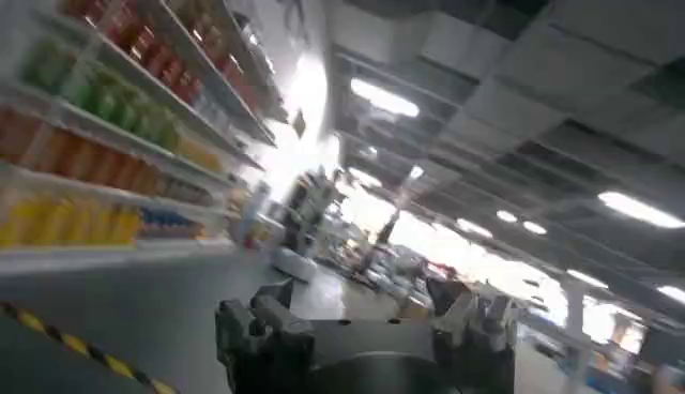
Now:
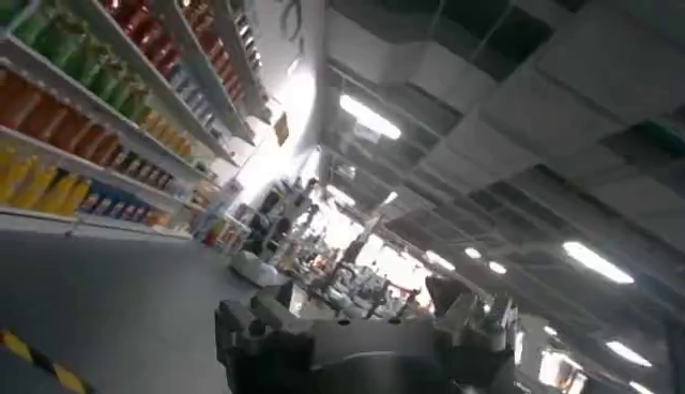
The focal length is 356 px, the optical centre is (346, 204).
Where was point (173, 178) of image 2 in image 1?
[208, 192]
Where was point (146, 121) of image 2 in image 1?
[178, 147]
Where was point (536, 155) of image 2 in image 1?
[561, 111]
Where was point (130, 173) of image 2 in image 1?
[171, 196]
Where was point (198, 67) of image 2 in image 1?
[216, 87]
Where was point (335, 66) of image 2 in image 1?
[343, 53]
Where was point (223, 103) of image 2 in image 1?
[242, 113]
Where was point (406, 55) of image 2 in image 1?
[412, 30]
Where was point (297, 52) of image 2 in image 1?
[303, 47]
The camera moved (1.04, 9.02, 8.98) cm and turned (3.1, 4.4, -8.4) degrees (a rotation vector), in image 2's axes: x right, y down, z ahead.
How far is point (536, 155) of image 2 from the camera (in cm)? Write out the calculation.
Same point in image 1: (561, 111)
Lens distortion: small
Corrected for the turn = (561, 111) rotated by (-3.1, -4.4, 8.4) degrees = (533, 163)
Shift in y = 163 - 155 = 8 px, too small to triangulate
Depth by eye ~ 453.8 cm
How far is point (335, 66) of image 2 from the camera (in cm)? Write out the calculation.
Same point in image 1: (343, 53)
Lens distortion: small
Corrected for the turn = (343, 53) rotated by (-3.1, -4.4, 8.4) degrees = (336, 74)
Shift in y = 74 - 66 = 8 px, too small to triangulate
Depth by eye ~ 602.9 cm
